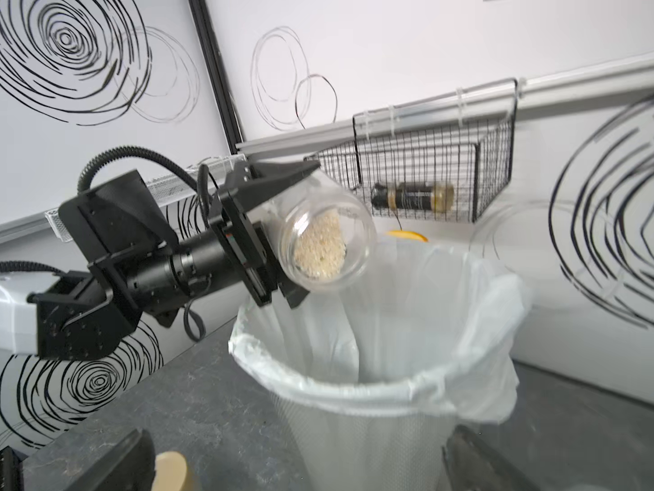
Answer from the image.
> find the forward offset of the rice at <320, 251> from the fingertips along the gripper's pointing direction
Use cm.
16.6 cm
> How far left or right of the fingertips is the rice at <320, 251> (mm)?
13 mm right
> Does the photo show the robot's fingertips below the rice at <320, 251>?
yes
